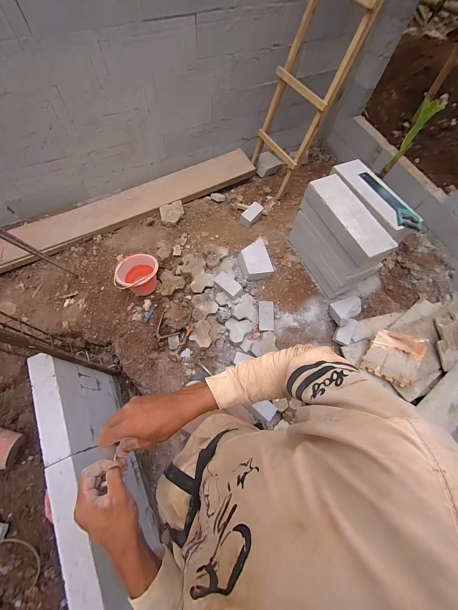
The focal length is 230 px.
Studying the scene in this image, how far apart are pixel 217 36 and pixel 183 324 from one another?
1.909 meters

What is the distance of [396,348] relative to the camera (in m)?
1.527

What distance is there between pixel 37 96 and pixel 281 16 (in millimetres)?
1611

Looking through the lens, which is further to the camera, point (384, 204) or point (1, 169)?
point (1, 169)

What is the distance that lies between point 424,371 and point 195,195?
2176 mm

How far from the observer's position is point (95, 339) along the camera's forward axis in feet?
5.402

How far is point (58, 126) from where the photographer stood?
62.22 inches

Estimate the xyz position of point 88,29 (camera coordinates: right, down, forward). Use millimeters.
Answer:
(-797, -1536, 1338)

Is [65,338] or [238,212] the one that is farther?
[238,212]

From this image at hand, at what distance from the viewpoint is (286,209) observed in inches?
81.85

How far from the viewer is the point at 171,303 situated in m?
1.618

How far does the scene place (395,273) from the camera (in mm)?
2003

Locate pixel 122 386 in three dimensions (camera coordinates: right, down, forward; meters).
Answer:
(-0.787, 0.602, 1.639)

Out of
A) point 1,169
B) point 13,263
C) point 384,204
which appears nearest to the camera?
point 384,204

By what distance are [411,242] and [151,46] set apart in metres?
2.291

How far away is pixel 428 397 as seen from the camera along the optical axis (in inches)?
60.60

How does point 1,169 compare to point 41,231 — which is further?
point 41,231

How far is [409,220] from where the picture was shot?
1.285 meters

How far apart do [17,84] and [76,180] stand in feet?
1.901

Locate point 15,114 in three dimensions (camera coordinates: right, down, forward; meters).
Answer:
(-1.338, -1.180, 1.445)

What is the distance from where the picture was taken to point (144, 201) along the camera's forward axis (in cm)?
204.5

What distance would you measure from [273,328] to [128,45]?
1953mm

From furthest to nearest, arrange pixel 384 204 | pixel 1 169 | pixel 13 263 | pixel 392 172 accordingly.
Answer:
pixel 392 172
pixel 13 263
pixel 1 169
pixel 384 204
